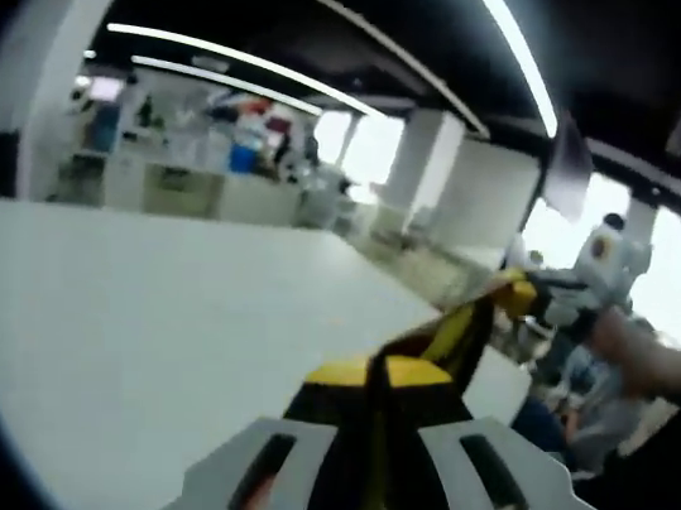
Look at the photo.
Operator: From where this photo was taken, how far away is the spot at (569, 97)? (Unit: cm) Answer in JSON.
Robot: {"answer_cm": 190}
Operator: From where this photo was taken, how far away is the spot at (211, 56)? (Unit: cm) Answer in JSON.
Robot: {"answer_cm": 415}
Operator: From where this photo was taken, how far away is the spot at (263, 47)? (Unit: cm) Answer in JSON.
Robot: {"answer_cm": 353}
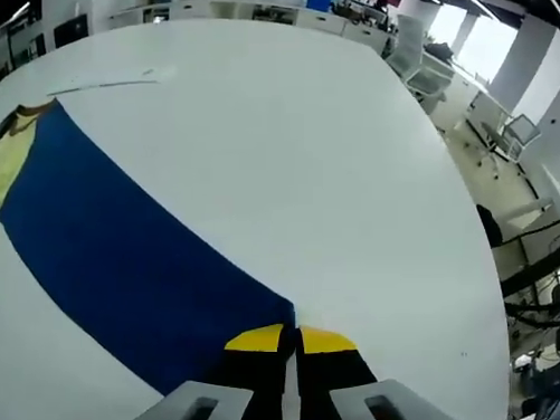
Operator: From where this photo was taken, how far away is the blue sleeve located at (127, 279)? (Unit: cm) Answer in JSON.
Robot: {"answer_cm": 12}
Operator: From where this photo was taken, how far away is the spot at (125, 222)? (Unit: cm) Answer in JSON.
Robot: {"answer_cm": 14}
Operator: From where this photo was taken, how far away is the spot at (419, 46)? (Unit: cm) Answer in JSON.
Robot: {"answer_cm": 124}
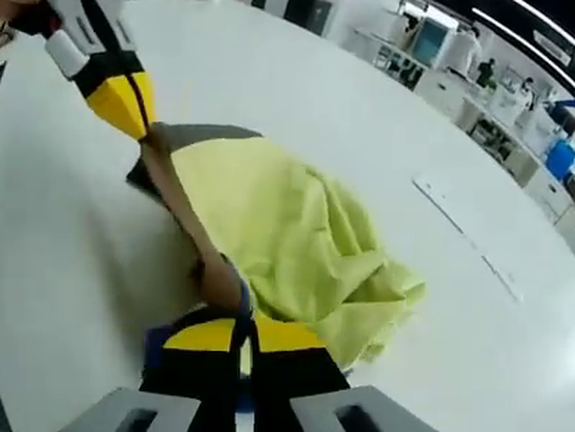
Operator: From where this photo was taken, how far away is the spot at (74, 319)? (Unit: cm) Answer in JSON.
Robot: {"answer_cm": 16}
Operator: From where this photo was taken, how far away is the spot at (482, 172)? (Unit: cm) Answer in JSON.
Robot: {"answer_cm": 66}
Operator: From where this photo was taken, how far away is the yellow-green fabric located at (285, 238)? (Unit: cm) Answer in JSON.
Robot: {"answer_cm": 27}
